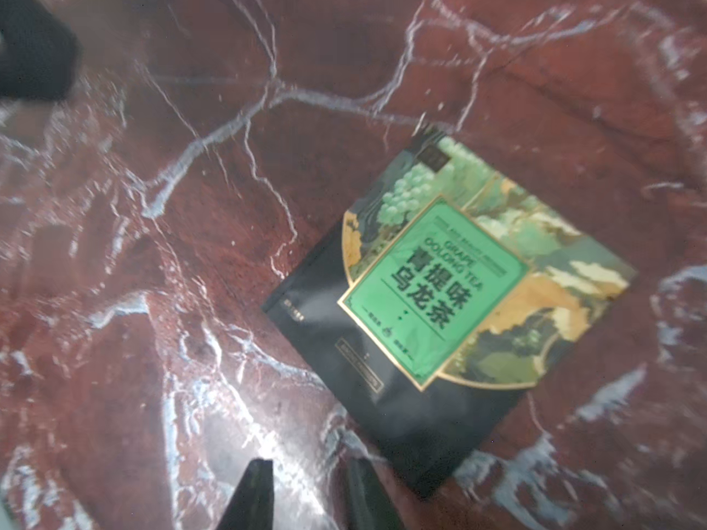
[request] Do you know how wide the bag is? I need it in m.
[reply] approximately 0.091 metres
[request] In this picture, how far from the camera is the bag? I need it in m.
[reply] approximately 0.122 metres
